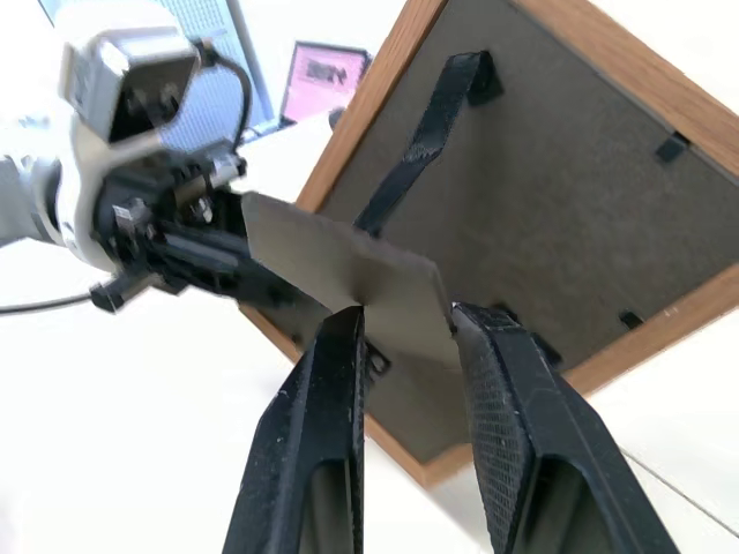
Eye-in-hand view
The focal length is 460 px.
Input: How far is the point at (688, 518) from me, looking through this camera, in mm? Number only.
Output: 235
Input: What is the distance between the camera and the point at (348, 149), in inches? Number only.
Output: 6
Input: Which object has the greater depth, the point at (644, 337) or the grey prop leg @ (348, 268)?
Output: point at (644, 337)
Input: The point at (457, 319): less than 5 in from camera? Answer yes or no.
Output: Yes.
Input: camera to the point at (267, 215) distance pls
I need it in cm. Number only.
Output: 10
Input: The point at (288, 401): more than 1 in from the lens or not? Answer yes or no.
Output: Yes.
